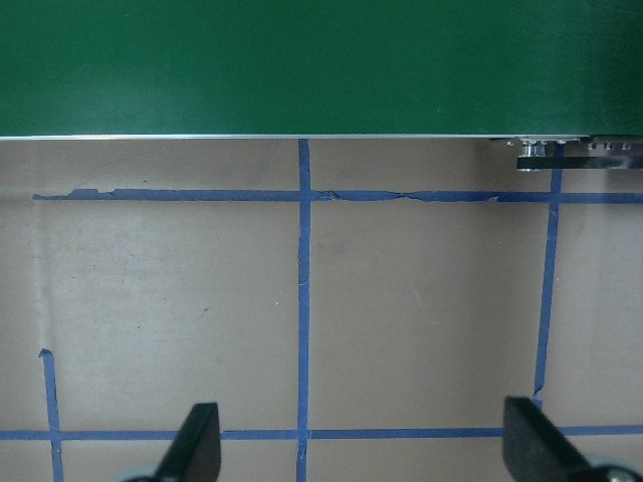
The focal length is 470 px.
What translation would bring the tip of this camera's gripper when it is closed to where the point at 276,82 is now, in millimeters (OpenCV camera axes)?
(-47, -178, 196)

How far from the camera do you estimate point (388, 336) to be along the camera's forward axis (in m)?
0.466

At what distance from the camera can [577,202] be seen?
45.2cm

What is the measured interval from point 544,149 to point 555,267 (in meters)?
0.131

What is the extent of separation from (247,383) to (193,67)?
0.978 ft

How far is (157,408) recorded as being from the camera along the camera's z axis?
470 millimetres

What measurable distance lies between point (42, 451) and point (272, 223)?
0.333 meters

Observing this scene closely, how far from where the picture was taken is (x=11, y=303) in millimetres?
448

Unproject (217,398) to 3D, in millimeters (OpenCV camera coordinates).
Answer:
(-107, 158, 470)

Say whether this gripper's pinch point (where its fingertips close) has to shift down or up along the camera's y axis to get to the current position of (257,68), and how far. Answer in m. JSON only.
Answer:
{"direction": "up", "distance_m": 0.188}

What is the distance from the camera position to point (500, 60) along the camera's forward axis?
358 millimetres

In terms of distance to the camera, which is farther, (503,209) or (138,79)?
(503,209)

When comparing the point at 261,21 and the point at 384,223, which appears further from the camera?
the point at 384,223

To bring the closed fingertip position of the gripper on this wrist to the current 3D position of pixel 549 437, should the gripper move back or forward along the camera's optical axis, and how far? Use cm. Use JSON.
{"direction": "back", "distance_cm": 4.2}

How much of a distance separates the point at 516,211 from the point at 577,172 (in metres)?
0.068

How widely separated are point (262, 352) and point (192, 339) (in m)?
0.070

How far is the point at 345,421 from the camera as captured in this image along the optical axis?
1.570 ft

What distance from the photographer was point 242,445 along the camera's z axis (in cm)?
47.9

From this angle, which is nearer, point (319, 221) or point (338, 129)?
point (338, 129)

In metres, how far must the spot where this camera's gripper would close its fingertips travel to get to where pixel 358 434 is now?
0.351

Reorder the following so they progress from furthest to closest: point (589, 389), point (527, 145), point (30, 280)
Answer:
point (589, 389)
point (30, 280)
point (527, 145)

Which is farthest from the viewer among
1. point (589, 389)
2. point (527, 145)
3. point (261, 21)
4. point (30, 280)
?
point (589, 389)

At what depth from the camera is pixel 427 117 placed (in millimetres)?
362

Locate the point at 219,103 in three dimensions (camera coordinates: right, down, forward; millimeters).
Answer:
(-79, -105, 356)

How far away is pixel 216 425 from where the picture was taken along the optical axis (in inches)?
5.59

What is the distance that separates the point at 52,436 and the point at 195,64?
1.293ft

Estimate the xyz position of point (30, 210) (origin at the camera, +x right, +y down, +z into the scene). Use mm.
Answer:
(-274, -29, 435)
